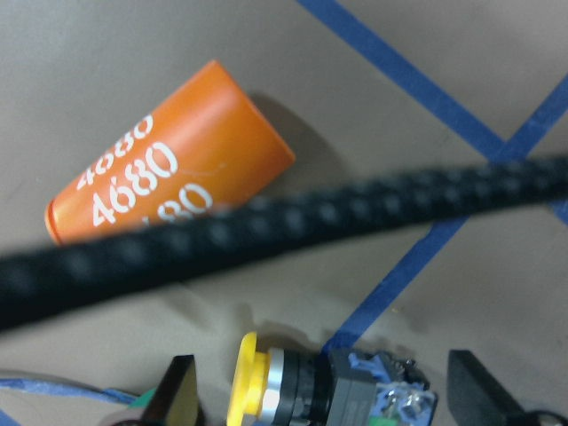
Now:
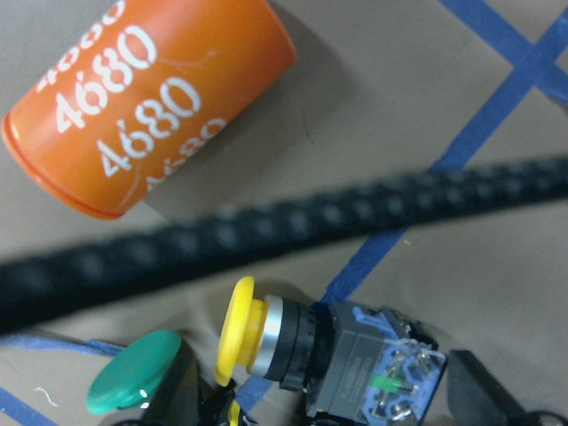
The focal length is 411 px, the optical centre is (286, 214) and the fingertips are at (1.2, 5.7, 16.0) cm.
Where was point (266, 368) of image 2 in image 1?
[272, 416]
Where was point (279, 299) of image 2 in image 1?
[280, 351]
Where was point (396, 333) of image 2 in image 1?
[389, 376]
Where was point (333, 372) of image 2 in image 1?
[333, 417]
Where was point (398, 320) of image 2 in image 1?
[393, 361]
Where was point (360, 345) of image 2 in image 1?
[356, 391]
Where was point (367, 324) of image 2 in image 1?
[362, 369]
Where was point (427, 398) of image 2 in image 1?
out of view
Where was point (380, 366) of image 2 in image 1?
[376, 409]
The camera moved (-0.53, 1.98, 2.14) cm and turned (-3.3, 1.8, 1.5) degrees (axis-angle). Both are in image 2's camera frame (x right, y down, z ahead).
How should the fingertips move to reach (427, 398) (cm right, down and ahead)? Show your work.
In image 1: out of view, so can't triangulate
Depth by eye ~ 14.5 cm
Right of the camera = (x - centre x) * depth / focal length = (427 - 286) * 14.5 / 411 = 5.0 cm
Down from the camera = (y - centre y) * depth / focal length = (398 - 214) * 14.5 / 411 = 6.5 cm
Offset = (right, down, depth) - fingertips = (5.0, 6.5, 14.5) - (1.2, 5.7, 16.0) = (3.8, 0.8, -1.5) cm
Between the fingers? maybe
